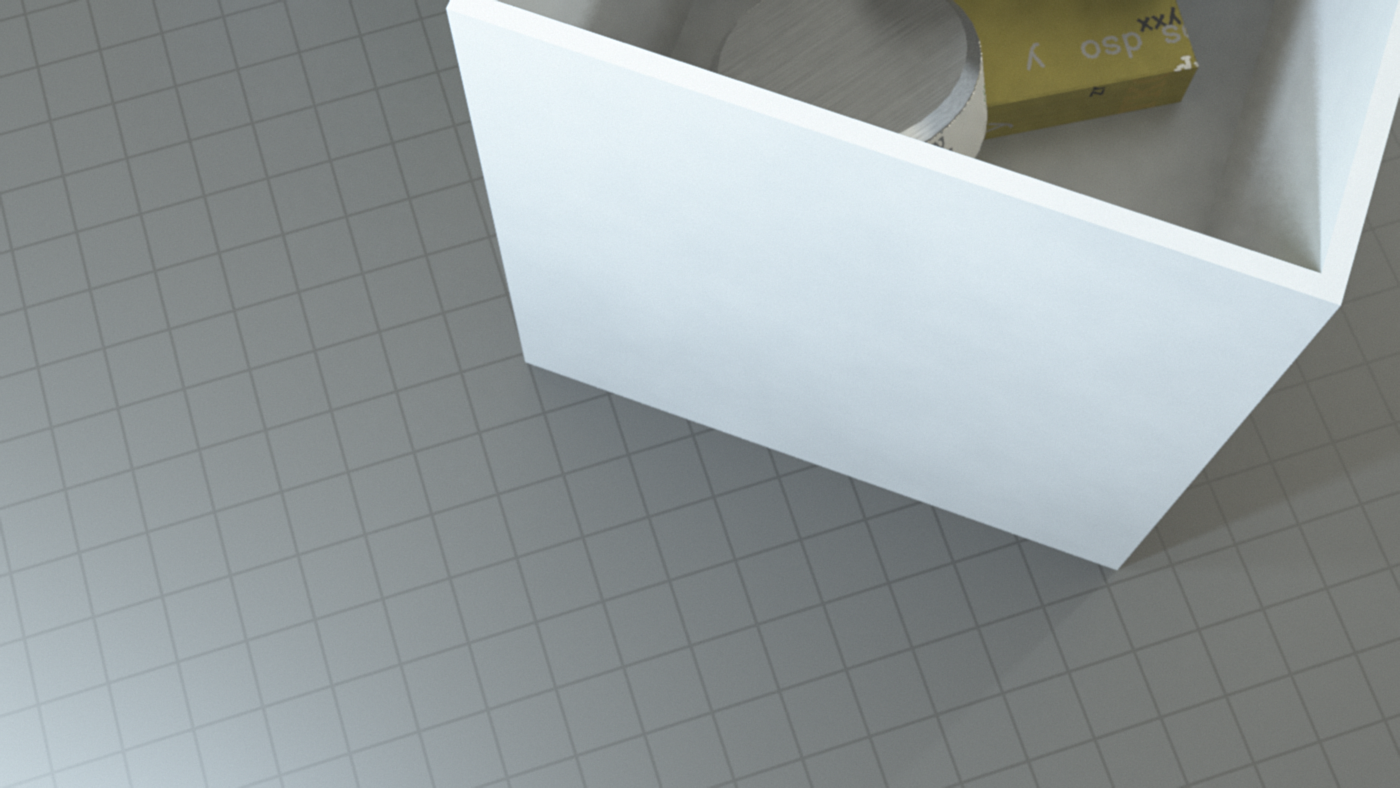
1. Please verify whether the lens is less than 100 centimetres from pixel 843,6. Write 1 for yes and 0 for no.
1
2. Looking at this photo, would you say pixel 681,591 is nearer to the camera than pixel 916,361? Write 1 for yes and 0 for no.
0
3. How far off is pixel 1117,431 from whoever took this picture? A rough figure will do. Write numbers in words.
fifty centimetres
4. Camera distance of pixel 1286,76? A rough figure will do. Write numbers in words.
fifty-seven centimetres
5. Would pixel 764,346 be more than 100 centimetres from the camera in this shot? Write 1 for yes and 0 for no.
0
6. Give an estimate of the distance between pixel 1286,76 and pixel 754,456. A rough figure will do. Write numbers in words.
twenty centimetres
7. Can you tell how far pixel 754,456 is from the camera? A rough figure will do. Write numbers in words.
sixty-two centimetres
